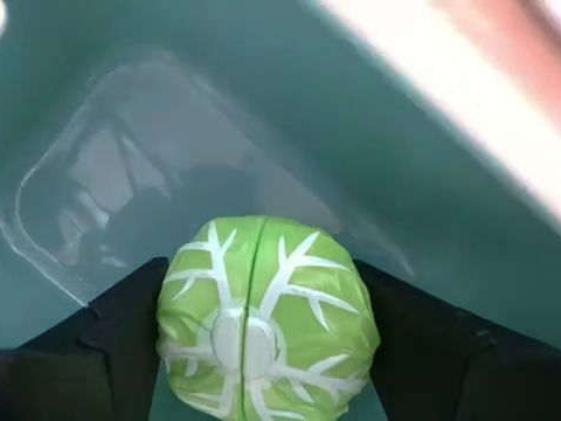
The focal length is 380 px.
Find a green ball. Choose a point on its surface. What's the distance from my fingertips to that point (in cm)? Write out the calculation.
Where the fingertips would meet: pixel (264, 280), depth ≈ 11.0 cm
Green ball: pixel (269, 338), depth ≈ 7.5 cm
Forward = object depth − fingertip depth = 7.5 − 11.0 = -3.5 cm
Right of the fingertips ≈ -0.2 cm
Down from the fingertips ≈ 0.6 cm
Total distance = √(forward² + right² + down²) = √((-3.5)² + (-0.2)² + 0.6²) = 3.6 cm
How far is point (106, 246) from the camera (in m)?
0.122
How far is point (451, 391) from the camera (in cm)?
6.3
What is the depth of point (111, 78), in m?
0.120
